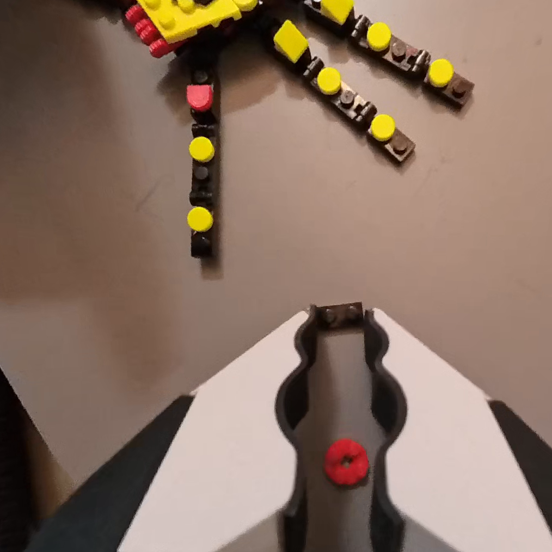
Query: Would point [147, 306] be more than 10 cm from the camera in this shot?
Result: yes
Query: Please determine whether point [471, 264] is closer to the camera than point [92, 235].
Result: yes
Query: Tell me the distance from the camera to point [389, 104].
Result: 16.4 cm
Query: Where along the depth axis is point [173, 186], counting from the camera?
Result: 17.5 cm
Query: Please compare point [234, 206] and point [254, 476] and say which is nearer to the camera.
Result: point [254, 476]
Query: Distance between point [92, 235] and point [471, 264] please
Result: 13.8 cm
Query: What is the Euclidean distance between point [147, 306] and point [254, 476]?
Result: 10.9 cm
Query: Please determine how far apart point [389, 104] and point [234, 206] are.
Result: 6.6 cm
